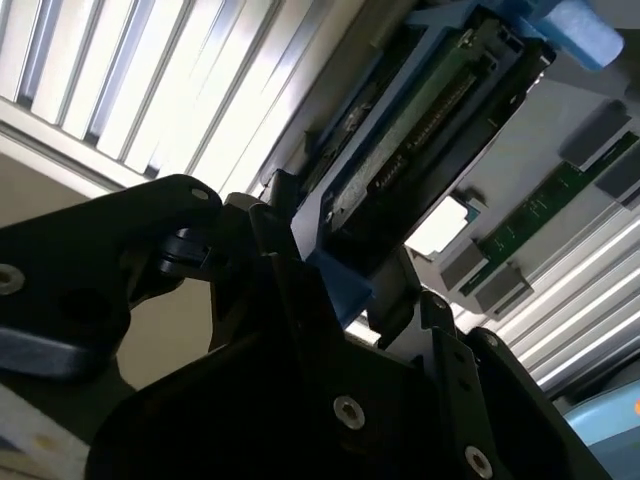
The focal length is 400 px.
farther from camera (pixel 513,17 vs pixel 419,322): Pixel 419,322
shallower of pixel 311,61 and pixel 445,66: Pixel 445,66
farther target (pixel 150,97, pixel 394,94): Pixel 150,97
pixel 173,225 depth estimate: 10 cm
